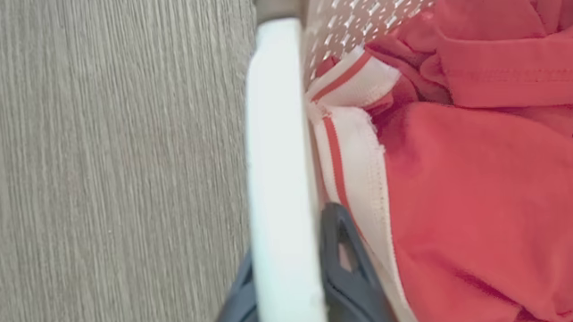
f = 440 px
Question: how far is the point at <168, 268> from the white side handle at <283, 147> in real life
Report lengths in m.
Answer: 0.177 meters

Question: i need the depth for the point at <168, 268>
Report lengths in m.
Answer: 0.231 meters

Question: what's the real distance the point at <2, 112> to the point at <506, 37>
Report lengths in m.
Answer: 0.246 meters

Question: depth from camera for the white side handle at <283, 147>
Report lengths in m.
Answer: 0.074 meters

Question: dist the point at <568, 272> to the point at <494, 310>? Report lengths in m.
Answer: 0.038 meters

